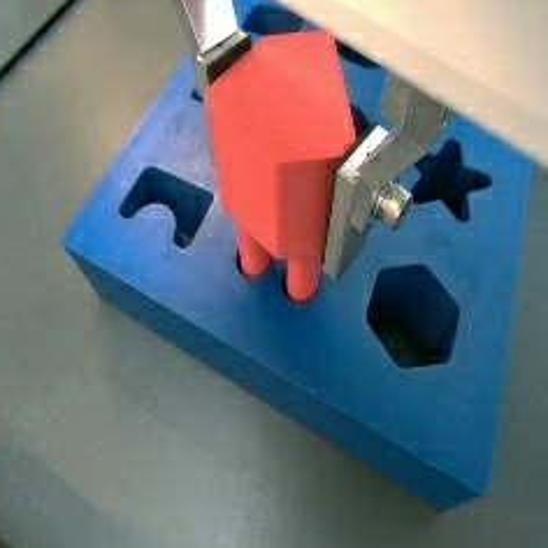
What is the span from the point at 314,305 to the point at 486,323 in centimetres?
7.8

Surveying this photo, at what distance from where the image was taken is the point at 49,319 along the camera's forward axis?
0.24 metres

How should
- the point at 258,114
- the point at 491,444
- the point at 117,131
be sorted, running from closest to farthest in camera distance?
the point at 258,114
the point at 491,444
the point at 117,131

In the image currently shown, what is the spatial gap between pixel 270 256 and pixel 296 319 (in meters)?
0.03

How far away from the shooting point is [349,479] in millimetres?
190

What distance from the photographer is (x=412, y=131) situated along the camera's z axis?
0.10 m

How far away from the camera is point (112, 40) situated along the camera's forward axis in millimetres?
355

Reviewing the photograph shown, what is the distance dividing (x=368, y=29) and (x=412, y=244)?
0.405ft

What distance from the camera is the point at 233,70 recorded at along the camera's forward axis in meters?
0.13

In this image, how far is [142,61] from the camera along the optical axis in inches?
13.31

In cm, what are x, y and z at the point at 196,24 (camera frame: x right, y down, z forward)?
(-2.6, -6.4, 12.1)

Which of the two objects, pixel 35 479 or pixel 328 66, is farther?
pixel 35 479

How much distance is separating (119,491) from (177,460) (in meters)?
0.03

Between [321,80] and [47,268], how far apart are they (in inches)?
8.80

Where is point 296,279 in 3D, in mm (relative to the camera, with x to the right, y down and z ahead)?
(10, 2, 165)

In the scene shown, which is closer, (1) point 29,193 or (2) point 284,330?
(2) point 284,330

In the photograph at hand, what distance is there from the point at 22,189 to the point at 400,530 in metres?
0.32

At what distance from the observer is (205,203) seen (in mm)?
217

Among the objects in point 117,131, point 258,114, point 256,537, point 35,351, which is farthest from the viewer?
point 117,131

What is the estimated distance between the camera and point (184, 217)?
0.781 ft

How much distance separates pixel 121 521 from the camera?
187 mm

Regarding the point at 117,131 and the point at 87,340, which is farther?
the point at 117,131

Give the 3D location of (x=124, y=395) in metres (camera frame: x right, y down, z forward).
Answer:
(-0.090, 0.055, 0.213)
